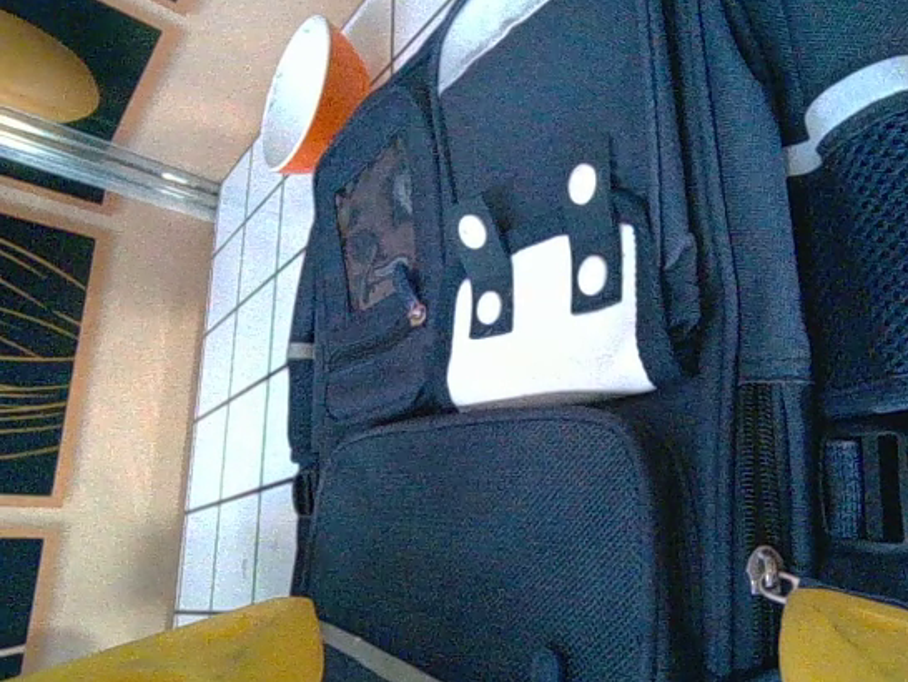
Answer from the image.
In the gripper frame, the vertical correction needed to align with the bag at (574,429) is 3.9 centimeters down.
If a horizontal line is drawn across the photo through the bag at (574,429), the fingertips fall below it.
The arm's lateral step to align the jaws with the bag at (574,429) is 1.2 centimeters right.
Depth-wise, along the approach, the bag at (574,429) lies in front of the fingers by 12.2 centimeters.
